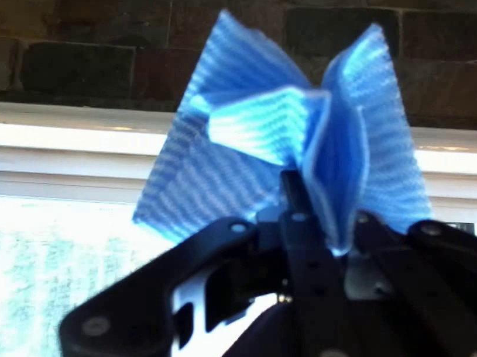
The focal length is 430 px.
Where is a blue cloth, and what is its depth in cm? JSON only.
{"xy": [261, 124], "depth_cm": 15.3}
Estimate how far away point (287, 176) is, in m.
0.160
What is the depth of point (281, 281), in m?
0.124
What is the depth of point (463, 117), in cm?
36.1
